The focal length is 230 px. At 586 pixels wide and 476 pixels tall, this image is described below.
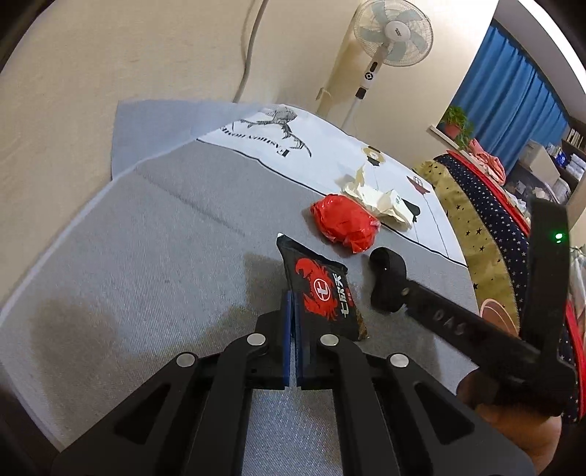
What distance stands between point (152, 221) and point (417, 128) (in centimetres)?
162.7

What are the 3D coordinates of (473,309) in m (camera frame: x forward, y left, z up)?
(0.233, -0.257, -0.100)

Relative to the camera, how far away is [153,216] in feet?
0.534

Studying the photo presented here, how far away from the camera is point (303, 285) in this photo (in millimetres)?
143

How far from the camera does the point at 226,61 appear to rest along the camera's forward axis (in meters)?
0.226

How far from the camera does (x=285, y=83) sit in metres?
0.495

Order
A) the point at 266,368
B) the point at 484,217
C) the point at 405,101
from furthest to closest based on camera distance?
the point at 405,101
the point at 484,217
the point at 266,368

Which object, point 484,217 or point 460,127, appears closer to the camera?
point 484,217

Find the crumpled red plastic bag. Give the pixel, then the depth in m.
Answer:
(344, 223), 0.213 m

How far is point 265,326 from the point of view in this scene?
0.091 m

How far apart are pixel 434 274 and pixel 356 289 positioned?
0.145 metres

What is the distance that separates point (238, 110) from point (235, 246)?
0.975 feet

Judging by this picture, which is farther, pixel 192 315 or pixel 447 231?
pixel 447 231

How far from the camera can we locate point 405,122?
1231 millimetres

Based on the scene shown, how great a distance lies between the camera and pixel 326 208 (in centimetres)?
22.8

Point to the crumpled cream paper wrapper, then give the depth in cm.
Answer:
(377, 200), 33.1 cm

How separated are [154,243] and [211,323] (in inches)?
3.00

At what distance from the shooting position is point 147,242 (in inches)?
5.76

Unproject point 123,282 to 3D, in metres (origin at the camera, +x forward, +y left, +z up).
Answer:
(0.119, 0.114, -0.029)
